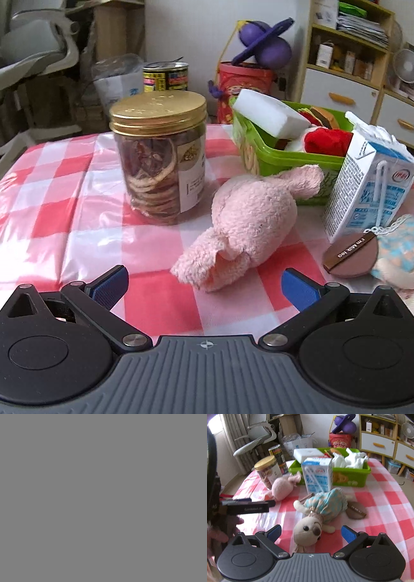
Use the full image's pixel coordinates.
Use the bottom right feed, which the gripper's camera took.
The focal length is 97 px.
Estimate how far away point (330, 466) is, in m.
0.191
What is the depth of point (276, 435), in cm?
93.9
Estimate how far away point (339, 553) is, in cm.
5.7
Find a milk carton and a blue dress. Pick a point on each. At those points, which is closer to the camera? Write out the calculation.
Milk carton: at (318, 476), depth: about 21.0 cm
Blue dress: at (321, 509), depth: about 17.7 cm
Compare the depths: 17.7 < 21.0
Closer to the camera: blue dress
